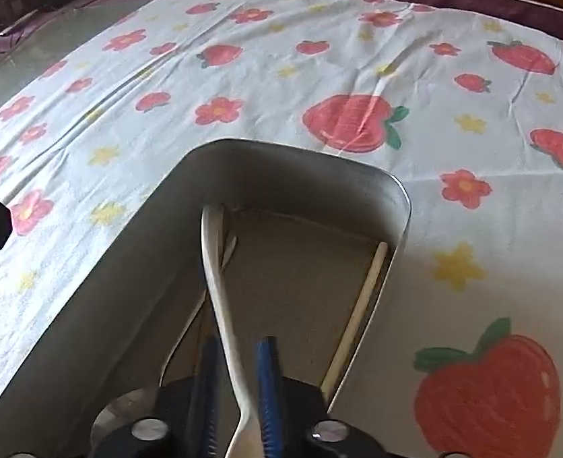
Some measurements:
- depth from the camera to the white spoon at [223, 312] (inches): 7.9
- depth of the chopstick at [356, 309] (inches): 8.0
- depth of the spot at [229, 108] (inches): 13.4
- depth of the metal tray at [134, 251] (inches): 7.6
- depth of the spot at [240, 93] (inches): 14.0
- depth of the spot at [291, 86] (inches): 14.0
